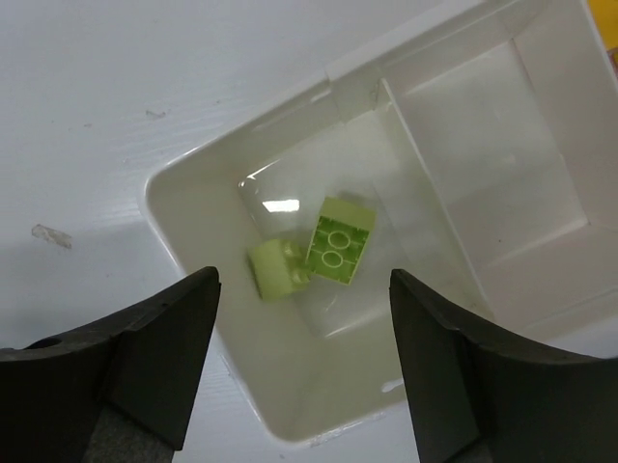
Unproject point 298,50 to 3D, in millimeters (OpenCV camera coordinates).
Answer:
(-12, -111, 234)

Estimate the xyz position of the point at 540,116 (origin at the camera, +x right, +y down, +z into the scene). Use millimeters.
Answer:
(133, -67, 224)

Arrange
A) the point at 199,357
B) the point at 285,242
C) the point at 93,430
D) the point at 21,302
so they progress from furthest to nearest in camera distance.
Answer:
the point at 21,302, the point at 285,242, the point at 199,357, the point at 93,430

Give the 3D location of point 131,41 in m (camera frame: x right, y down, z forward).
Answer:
(-0.120, -0.120, 0.241)

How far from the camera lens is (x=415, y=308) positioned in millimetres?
106

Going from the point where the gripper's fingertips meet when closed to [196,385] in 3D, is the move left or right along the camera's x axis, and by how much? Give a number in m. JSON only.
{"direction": "left", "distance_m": 0.033}

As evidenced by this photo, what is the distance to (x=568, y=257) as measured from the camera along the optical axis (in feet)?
0.684

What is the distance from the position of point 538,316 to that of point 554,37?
13.4cm

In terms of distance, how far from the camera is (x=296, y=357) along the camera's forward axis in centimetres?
22.5

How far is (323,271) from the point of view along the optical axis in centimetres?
24.0

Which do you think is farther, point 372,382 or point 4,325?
point 4,325

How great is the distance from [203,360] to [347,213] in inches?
4.71

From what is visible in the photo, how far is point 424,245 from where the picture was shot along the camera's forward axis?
0.784 ft

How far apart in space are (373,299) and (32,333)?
0.252 meters

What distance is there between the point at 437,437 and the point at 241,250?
157 mm

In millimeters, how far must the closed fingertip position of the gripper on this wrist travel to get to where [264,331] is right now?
70

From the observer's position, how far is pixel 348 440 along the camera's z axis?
270 millimetres

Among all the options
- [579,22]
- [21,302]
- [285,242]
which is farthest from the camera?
[21,302]

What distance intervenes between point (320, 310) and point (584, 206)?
0.576ft

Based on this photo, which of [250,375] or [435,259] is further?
[435,259]

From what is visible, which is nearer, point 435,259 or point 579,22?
point 579,22

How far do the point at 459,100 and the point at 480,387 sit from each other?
0.663 ft

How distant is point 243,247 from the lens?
22.4cm

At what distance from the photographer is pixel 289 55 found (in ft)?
0.770

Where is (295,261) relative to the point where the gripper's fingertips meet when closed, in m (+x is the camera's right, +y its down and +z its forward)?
(-0.007, 0.001, 0.079)

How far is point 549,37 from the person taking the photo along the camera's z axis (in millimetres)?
184

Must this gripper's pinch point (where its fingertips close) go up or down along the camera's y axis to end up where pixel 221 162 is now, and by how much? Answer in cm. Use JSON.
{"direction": "up", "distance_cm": 5.3}
